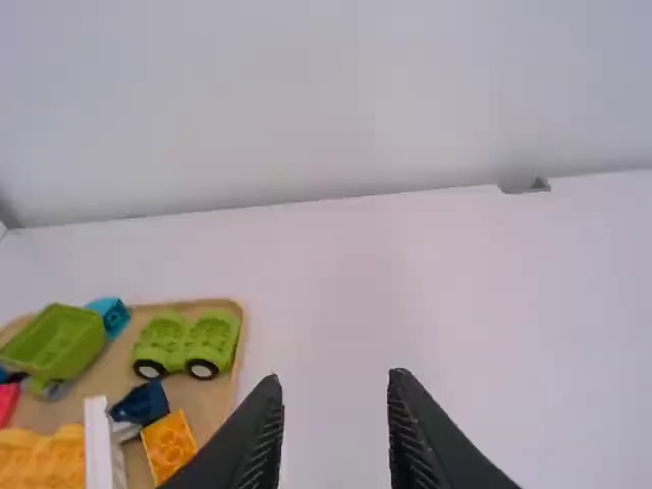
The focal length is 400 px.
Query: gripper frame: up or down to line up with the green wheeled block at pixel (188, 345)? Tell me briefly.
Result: Go down.
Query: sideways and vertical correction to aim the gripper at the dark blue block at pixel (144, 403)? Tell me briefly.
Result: Correction is 147mm left and 168mm down.
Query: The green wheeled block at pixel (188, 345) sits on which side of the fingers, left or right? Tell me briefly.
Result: The green wheeled block at pixel (188, 345)? left.
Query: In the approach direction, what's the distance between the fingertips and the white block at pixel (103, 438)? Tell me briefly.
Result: Still 117mm.
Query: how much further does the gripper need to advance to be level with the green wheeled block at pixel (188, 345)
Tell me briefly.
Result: Looks like 211mm.
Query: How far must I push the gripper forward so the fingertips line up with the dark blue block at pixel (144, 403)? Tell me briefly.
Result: It's 150mm.
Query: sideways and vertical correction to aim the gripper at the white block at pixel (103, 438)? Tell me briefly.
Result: About 161mm left and 166mm down.
